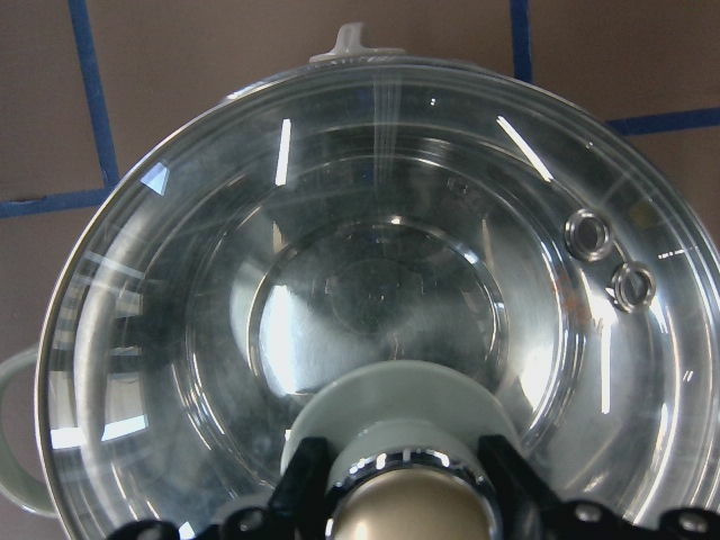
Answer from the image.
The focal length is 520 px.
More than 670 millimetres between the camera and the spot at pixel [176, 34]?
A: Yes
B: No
B
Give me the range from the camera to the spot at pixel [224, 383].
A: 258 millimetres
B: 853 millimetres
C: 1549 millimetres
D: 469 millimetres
A
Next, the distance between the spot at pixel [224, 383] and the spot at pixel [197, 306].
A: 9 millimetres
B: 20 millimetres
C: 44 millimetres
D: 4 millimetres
C
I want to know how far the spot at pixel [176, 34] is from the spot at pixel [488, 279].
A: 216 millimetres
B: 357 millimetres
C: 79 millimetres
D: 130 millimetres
A
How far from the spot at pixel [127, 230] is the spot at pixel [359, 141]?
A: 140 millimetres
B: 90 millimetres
B
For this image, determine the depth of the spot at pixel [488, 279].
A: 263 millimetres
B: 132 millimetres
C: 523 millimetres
A
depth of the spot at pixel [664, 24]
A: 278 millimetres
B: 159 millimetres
A
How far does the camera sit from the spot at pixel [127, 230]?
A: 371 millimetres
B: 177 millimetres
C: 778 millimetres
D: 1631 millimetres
B
